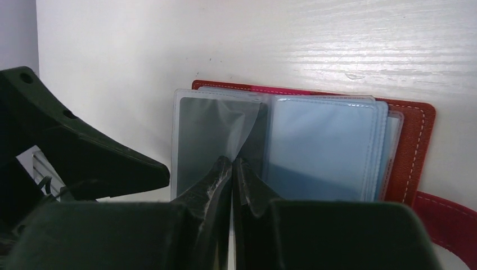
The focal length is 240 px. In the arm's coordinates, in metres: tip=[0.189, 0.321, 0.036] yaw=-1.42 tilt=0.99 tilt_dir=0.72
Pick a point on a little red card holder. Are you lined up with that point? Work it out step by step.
Little red card holder: pixel (453, 233)
Spot straight below the gripper: (232, 163)
Error right in the picture: about 0.105 m
Error up in the picture: about -0.021 m
Picture right, in the arm's axes = (cos(yaw), sin(yaw)) = (cos(-1.42), sin(-1.42)) = (0.150, -0.989)
Picture up, in the arm's axes = (-sin(yaw), cos(yaw)) = (0.989, 0.150)
Move = error right * picture right + error up * picture up = 0.105 * (0.150, -0.989) + (-0.021) * (0.989, 0.150) = (-0.005, -0.107) m
Goal = tip + move = (0.189, 0.321) + (-0.005, -0.107) = (0.184, 0.214) m
Distance to move = sqrt((-0.005)^2 + (-0.107)^2) = 0.107 m
Lined up (within 0.02 m)? 0.107 >= 0.02, so no
